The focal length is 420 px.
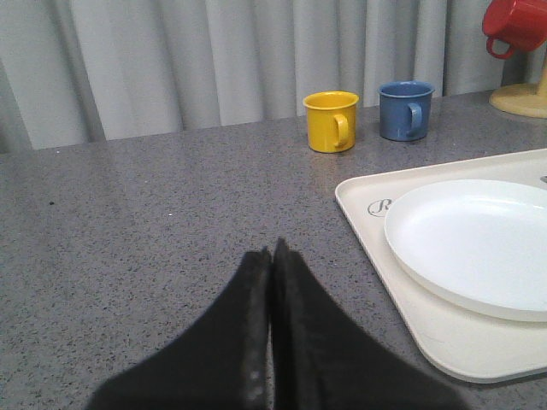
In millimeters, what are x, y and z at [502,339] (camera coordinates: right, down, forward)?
(155, 105, 288)

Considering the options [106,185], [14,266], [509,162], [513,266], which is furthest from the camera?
[106,185]

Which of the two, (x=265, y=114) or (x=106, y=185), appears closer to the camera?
(x=106, y=185)

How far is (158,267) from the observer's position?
1.298ft

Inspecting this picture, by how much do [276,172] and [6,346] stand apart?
342mm

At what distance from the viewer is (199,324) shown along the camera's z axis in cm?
8.0

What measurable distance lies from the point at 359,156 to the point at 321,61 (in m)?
0.23

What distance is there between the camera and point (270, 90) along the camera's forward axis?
2.447 feet

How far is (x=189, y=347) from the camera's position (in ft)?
0.23

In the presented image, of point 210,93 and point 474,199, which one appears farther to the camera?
point 210,93

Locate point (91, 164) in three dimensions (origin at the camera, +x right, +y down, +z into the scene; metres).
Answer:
(-0.279, -0.033, 0.641)

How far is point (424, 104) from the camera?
581 mm

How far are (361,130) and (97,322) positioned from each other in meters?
0.47

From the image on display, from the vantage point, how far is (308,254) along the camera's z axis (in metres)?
0.39

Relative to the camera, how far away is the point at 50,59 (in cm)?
66.6

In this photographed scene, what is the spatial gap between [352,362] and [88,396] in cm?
27.5

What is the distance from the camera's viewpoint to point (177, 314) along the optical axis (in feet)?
1.11

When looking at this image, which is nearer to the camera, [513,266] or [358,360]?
[358,360]

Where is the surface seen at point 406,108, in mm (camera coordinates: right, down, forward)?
(182, -108, 581)

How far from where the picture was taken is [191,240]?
431 millimetres

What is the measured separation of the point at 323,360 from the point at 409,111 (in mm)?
559

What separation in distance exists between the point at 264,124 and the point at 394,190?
316 millimetres

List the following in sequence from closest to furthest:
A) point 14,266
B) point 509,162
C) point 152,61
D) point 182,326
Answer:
point 182,326, point 14,266, point 509,162, point 152,61
